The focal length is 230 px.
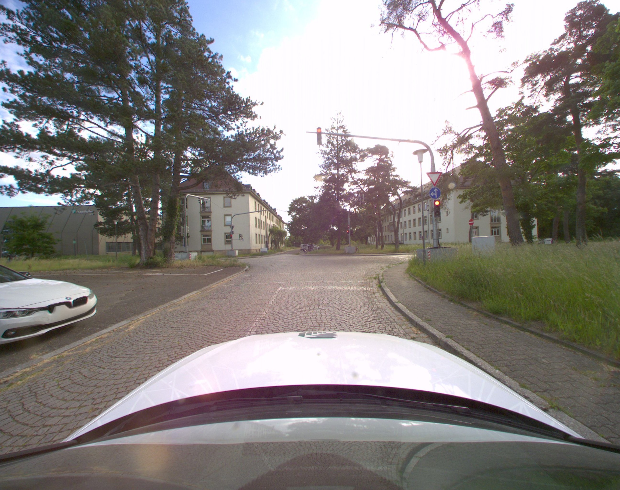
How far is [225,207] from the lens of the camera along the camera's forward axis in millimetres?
44270

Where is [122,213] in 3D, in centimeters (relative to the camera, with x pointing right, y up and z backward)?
(-2831, 439, -3431)

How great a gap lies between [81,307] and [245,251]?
1607 inches

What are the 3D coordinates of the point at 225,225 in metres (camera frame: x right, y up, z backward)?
(-16.95, 3.37, -44.26)

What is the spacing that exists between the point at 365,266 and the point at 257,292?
9.38 m

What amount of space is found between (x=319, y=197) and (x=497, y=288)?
3677 centimetres

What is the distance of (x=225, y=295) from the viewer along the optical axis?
7.42m

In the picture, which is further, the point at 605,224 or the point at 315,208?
the point at 605,224

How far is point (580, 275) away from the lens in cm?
393

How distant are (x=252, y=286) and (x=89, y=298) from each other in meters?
4.70

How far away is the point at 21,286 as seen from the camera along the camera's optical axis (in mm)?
4127

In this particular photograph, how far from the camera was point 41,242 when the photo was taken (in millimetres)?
30665

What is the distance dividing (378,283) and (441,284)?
2648 millimetres

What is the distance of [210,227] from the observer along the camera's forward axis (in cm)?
4982

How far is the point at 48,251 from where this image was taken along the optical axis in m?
32.7

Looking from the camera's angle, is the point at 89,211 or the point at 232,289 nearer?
the point at 232,289

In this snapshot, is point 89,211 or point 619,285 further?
point 89,211

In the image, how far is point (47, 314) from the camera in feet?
12.9

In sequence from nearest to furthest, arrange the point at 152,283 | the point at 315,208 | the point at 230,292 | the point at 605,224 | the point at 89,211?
the point at 230,292
the point at 152,283
the point at 315,208
the point at 89,211
the point at 605,224

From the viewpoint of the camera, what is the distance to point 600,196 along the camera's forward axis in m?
69.1

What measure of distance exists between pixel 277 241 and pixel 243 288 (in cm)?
5832

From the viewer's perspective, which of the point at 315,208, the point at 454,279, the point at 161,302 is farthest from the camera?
the point at 315,208

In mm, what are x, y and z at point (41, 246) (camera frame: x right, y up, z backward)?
(-36345, -370, -30838)
